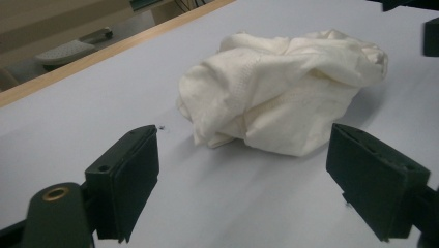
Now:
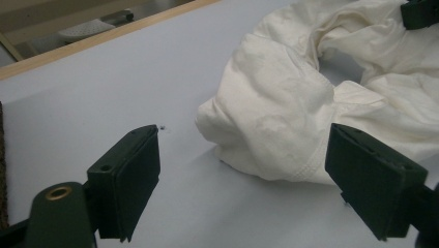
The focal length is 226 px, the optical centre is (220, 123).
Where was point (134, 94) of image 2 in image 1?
[107, 129]
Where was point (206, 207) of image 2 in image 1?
out of view
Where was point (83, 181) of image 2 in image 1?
hidden
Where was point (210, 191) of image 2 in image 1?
[189, 233]
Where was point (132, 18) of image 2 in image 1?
[111, 35]
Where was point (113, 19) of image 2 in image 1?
[91, 38]
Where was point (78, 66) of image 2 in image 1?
[48, 102]
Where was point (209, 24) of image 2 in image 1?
[183, 46]
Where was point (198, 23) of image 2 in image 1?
[171, 45]
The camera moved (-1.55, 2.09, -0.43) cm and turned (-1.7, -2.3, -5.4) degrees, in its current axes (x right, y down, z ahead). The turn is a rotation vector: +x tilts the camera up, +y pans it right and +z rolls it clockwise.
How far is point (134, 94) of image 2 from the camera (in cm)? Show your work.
Same point in image 1: (107, 129)
Lens distortion: small
With the camera's turn undone = (107, 129) rotated by (1.7, 2.3, 5.4) degrees = (118, 112)
Disparity in y = 112 - 94 = 18 px
Pixels from centre = 112 - 123 = -11 px
Depth = (focal length · move down - pixels from centre · move ahead) / disparity = (226 · 2.09 - (-11) · (-0.43)) / 18 = (472.34 - 4.73) / 18 = 467.61 / 18 = 26.0 cm
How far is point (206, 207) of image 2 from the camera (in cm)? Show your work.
Same point in image 1: out of view, so can't triangulate
Depth by eye ≈ 15.9 cm
